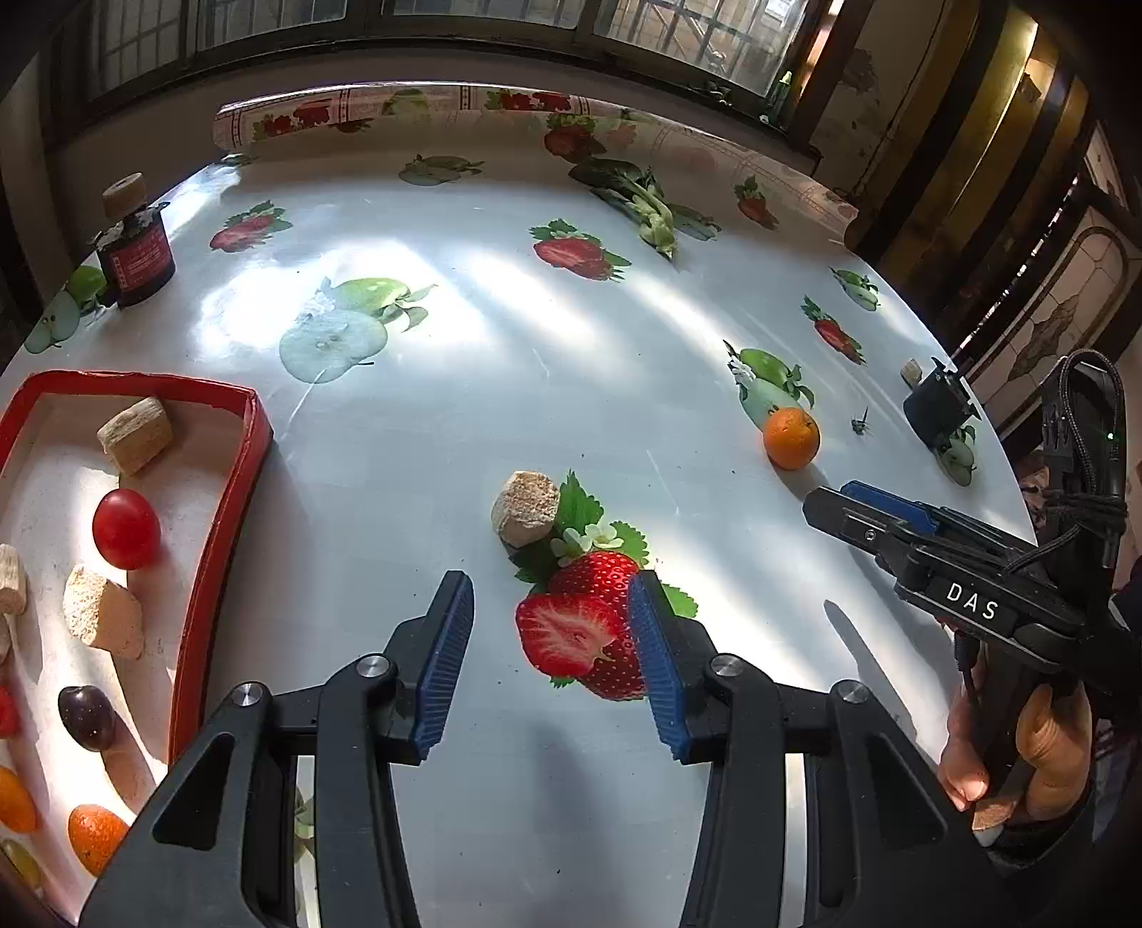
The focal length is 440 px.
For the leafy green vegetable located at <634, 195> to get to the red-rimmed tray located at <220, 527>, it must be dragged across the image to the left.
Horizontally in the image, the beige cork-like chunk located at <525, 507> is, relative to the red-rimmed tray located at <220, 527>, to the right.
Considering only the image's vertical axis, the way the beige cork-like chunk located at <525, 507> lies from the leafy green vegetable located at <634, 195> is down.
the depth move for the beige cork-like chunk located at <525, 507> to reach the leafy green vegetable located at <634, 195>, relative to the camera, is farther
Vertical direction in the photo, the red-rimmed tray located at <220, 527> to the leafy green vegetable located at <634, 195>: up.
Pushing the red-rimmed tray located at <220, 527> to the leafy green vegetable located at <634, 195> moves it, in depth from the camera, farther
